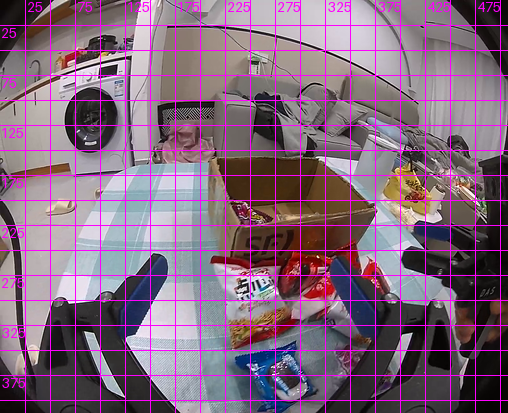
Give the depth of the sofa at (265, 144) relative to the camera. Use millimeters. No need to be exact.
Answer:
Roughly 1377 mm.
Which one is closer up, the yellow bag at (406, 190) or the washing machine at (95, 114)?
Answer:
The yellow bag.
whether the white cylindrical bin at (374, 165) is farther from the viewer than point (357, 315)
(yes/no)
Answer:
Yes.
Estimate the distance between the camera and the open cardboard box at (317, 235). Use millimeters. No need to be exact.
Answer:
Roughly 230 mm.
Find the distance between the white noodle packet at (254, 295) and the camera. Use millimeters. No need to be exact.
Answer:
Roughly 183 mm.
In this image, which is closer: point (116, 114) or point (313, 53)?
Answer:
Point (116, 114).
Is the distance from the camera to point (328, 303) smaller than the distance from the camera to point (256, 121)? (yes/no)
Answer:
Yes.
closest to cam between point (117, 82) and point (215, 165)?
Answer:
Point (215, 165).
